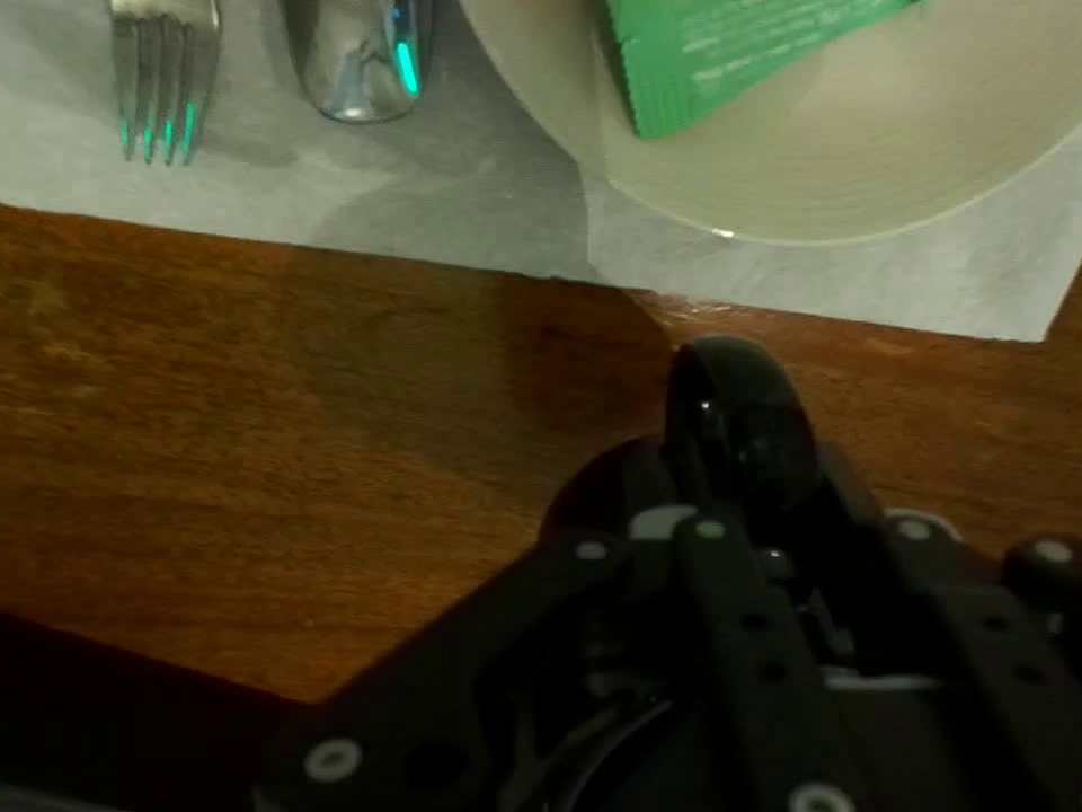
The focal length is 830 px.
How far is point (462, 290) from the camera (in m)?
0.27
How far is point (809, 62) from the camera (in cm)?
24.3
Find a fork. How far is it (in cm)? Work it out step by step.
Pixel: (166, 80)
Opposite edges: (116, 82), (212, 82)
Size in the image = 212 - 116 = 96 px
Actual size: about 2.5 cm
Depth = focal length * actual size / size in the image = 830 * 2.5 / 96 = 21.6 cm
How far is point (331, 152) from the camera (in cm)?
23.7
